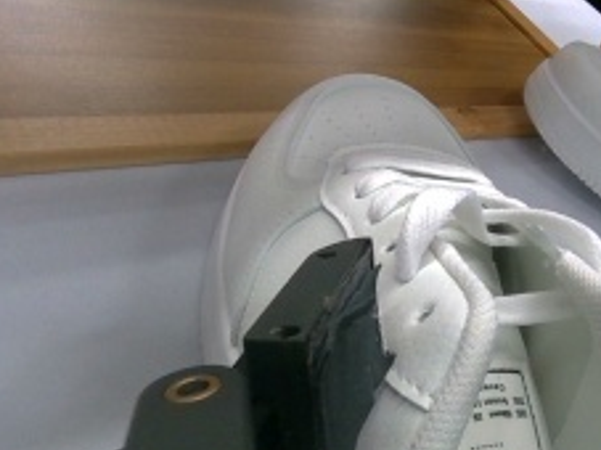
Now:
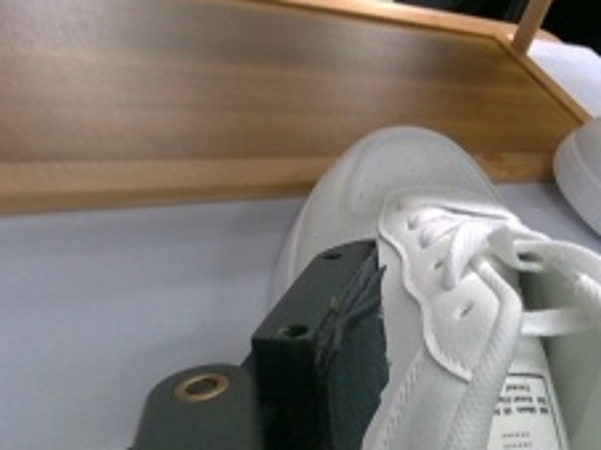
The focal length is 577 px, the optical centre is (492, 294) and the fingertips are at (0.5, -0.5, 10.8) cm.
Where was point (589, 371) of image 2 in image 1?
[574, 366]
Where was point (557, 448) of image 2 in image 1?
out of view
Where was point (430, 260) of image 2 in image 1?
[381, 241]
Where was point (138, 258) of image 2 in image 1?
[46, 234]
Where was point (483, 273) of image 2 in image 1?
[446, 262]
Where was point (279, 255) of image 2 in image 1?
[214, 229]
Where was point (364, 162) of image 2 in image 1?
[308, 117]
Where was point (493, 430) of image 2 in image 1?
[461, 442]
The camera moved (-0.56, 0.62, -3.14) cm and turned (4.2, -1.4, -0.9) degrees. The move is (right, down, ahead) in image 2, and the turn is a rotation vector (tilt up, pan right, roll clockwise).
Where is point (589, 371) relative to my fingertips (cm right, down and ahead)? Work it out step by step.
Same point in image 1: (574, 366)
Lens distortion: small
Corrected for the turn = (574, 366) rotated by (-4.2, 1.4, 0.9) degrees = (588, 411)
Parallax in y = 411 - 371 = 40 px
Pixels from centre = 411 - 294 = 117 px
Depth = (focal length × move down - pixels from centre × move ahead) / parallax = (577 × 0.62 - 117 × (-3.14)) / 40 = (357.74 - (-367.38)) / 40 = 725.12 / 40 = 18.1 cm
Right of the camera = (x - centre x) × depth / focal length = (589 - 492) × 18.1 / 577 = 3.0 cm
Down from the camera = (y - centre y) × depth / focal length = (371 - 294) × 18.1 / 577 = 2.4 cm
Offset = (right, down, depth) - fingertips = (3.0, 2.4, 18.1) - (0.5, -0.5, 10.8) = (2.5, 2.9, 7.3) cm
Would closing now pinch that exact spot? no
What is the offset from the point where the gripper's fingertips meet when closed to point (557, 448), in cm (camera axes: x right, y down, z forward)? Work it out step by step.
Same point in image 1: out of view, so can't triangulate
Depth by eye ≈ 17.8 cm
Right of the camera = (x - centre x) × depth / focal length = (557 - 492) × 17.8 / 577 = 2.0 cm
Down from the camera = (y - centre y) × depth / focal length = (448 - 294) × 17.8 / 577 = 4.8 cm
Offset = (right, down, depth) - fingertips = (2.0, 4.8, 17.8) - (0.5, -0.5, 10.8) = (1.5, 5.3, 7.0) cm
Would closing now pinch that exact spot? no
